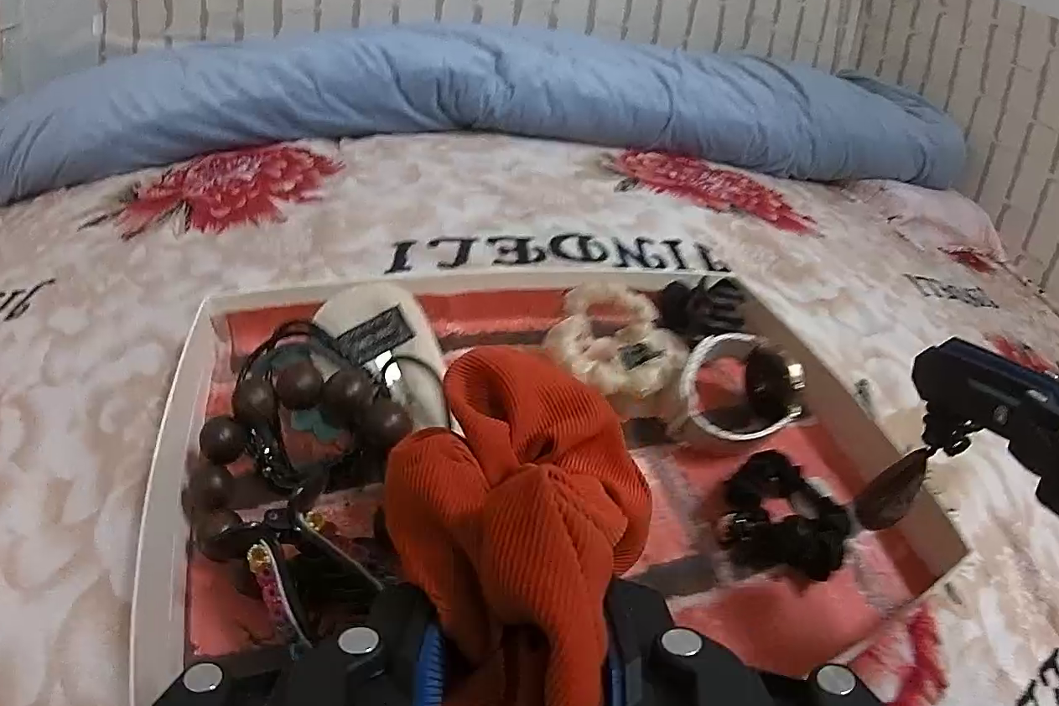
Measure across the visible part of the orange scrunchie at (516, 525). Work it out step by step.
Real span ≈ 4.3 cm
Opposite edges: (389, 533), (615, 575)
Apparent span = sqrt((615 - 389)^2 + (575 - 533)^2) = 230 px
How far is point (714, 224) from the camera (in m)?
0.470
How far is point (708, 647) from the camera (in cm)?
7.3
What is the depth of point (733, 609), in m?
0.180
